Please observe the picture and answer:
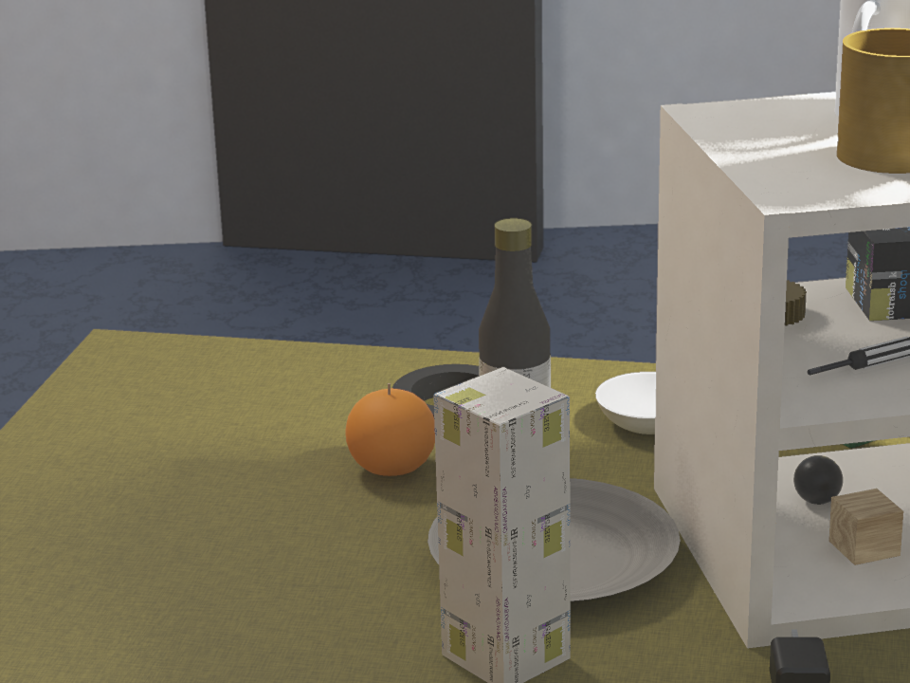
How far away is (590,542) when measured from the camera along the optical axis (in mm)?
1615

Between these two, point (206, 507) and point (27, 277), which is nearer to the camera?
point (206, 507)

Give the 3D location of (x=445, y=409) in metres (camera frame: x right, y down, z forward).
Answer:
(-0.007, 0.047, 1.384)

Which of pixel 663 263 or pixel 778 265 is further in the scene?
pixel 663 263

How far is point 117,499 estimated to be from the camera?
1.71 meters

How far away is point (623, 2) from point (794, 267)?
748mm

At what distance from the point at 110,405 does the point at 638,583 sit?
1.971ft

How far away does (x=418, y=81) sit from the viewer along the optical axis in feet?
15.21

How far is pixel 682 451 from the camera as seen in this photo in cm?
160.0

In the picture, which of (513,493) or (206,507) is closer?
(513,493)

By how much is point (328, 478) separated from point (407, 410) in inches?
3.81

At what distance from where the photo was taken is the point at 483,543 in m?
1.39

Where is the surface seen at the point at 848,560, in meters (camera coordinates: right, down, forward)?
(0.305, 0.169, 1.552)

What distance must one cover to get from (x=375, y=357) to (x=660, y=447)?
39.6 centimetres

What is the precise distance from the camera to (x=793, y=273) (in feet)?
15.29

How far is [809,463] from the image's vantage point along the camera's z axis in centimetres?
162.1

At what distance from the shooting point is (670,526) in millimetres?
1600

